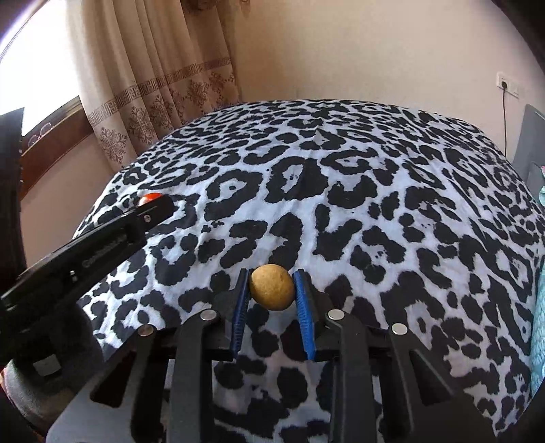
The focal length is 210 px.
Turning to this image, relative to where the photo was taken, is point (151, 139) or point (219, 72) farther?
point (219, 72)

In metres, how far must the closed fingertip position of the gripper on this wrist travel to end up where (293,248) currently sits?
0.051

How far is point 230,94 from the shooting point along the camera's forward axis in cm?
104.1

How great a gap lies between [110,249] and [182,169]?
0.247 meters

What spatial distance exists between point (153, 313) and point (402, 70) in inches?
46.05

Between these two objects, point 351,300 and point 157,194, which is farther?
point 157,194

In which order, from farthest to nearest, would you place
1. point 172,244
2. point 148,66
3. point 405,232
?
point 148,66, point 172,244, point 405,232

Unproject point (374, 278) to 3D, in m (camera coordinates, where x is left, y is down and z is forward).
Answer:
(-0.078, 0.041, 0.140)

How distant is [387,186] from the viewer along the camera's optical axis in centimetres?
19.4

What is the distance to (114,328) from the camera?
0.459 ft

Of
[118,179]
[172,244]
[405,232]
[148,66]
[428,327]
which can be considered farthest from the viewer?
[148,66]

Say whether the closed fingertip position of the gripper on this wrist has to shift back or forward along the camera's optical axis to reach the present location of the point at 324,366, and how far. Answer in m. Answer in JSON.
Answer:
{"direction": "back", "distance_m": 0.022}

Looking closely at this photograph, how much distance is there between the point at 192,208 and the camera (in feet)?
0.756

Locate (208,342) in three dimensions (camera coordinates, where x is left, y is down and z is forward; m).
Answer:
(0.022, 0.042, 0.063)

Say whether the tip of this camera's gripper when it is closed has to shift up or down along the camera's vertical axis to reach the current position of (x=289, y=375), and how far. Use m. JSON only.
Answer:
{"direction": "down", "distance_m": 0.060}

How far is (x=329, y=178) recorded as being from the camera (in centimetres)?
21.6

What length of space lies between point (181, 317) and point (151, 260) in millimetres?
78

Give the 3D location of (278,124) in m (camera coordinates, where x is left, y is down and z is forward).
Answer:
(-0.015, -0.171, 0.333)

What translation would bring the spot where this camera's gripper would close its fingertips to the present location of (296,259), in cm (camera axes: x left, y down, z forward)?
(-2.0, -0.8, 3.7)

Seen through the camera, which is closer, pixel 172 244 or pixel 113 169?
pixel 172 244

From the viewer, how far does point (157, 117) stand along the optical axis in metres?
0.607

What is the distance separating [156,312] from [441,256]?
24.9cm

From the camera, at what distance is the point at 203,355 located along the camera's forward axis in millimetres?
54

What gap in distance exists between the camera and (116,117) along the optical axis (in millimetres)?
464

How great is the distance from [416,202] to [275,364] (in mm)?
192

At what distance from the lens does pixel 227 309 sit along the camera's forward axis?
81mm

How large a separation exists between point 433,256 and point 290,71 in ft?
3.631
